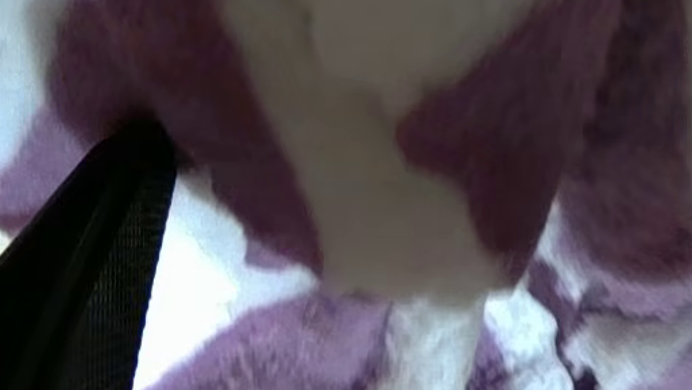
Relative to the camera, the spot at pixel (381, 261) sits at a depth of 117 mm.
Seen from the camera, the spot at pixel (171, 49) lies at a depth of 103 mm.
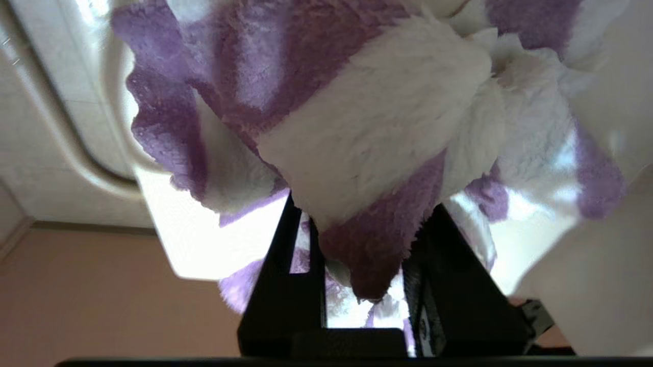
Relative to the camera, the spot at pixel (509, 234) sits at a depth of 167 mm.
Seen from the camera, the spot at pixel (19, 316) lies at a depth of 1169 mm.
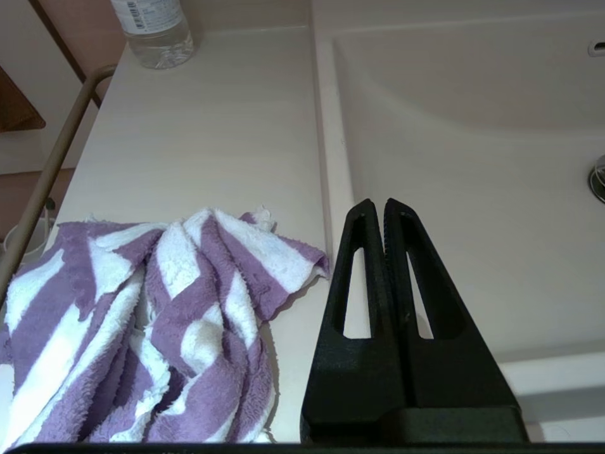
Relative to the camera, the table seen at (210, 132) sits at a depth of 401 mm.
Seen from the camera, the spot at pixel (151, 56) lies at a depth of 459 mm.
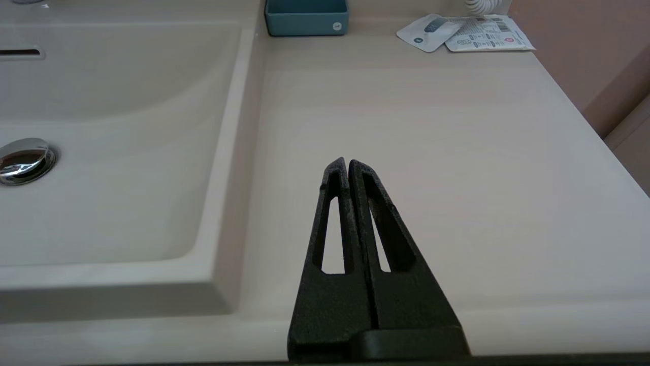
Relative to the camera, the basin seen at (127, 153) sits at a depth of 409 mm.
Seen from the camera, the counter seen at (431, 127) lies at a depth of 363 mm.
